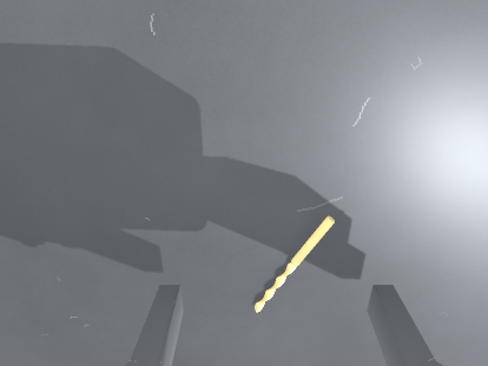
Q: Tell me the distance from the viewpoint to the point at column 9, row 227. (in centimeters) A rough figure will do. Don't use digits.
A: Fourteen centimetres
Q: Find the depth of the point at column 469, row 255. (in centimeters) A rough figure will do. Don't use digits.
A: Fourteen centimetres
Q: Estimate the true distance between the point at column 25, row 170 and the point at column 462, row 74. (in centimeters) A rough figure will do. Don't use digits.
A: Fifteen centimetres
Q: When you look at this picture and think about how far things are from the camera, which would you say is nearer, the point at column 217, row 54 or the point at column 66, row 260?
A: The point at column 217, row 54
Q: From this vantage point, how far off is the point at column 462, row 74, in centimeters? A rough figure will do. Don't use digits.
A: Ten centimetres
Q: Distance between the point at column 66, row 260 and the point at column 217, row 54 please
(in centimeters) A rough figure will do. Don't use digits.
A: Eleven centimetres
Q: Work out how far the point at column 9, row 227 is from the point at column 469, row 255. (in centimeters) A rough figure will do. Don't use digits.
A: Nineteen centimetres
